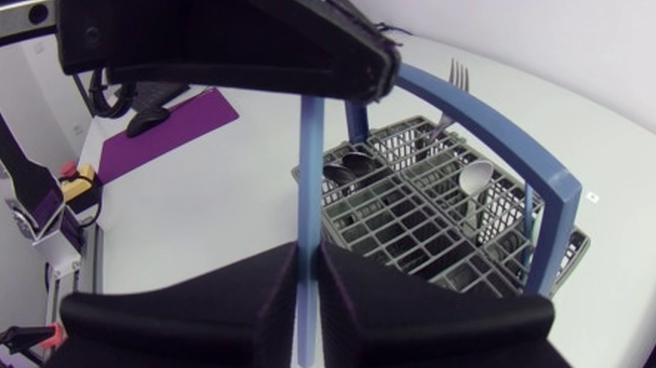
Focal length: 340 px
Q1. Which has the lower depth value, the surface at (532, 5) or the surface at (573, 201)?
A1. The surface at (573, 201)

Q2. Along the viewing direction, how far away is the surface at (114, 232)?
A2. Around 47.2 cm

Q3. Compared to the surface at (203, 30), how much farther from the lens is the surface at (212, 173)?
A3. Around 46.6 cm

